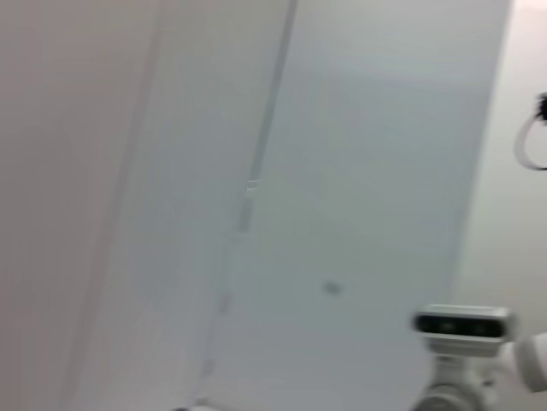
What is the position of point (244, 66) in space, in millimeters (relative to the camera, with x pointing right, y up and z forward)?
(-41, 243, 898)

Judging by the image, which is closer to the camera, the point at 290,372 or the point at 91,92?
the point at 91,92

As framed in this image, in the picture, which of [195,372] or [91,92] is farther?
[195,372]

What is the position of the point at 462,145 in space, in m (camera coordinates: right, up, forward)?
(0.348, 0.111, 0.938)

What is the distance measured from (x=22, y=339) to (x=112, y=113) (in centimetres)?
27.5

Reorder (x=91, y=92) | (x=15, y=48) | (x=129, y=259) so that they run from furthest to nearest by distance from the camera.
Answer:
(x=129, y=259) > (x=91, y=92) > (x=15, y=48)

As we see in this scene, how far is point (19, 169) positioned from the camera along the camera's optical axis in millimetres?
524

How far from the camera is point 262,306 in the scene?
38.97 inches

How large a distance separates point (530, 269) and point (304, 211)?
3.267ft

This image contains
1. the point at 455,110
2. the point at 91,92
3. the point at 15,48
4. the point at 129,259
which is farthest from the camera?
the point at 455,110

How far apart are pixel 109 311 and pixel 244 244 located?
14.13 inches

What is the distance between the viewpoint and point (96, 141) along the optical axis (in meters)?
0.615

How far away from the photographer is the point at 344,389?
0.940 metres

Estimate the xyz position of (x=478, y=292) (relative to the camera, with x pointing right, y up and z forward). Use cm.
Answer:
(65.8, -26.5, 164.4)

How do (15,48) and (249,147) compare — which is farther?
(249,147)

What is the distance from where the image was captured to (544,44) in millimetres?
1644

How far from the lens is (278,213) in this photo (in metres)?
1.000

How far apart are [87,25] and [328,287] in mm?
608

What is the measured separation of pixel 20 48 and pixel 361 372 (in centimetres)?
74.2

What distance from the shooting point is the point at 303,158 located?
39.29 inches

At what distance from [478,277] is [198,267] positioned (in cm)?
110.7

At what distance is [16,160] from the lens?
0.519 m

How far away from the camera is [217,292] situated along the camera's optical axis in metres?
0.960
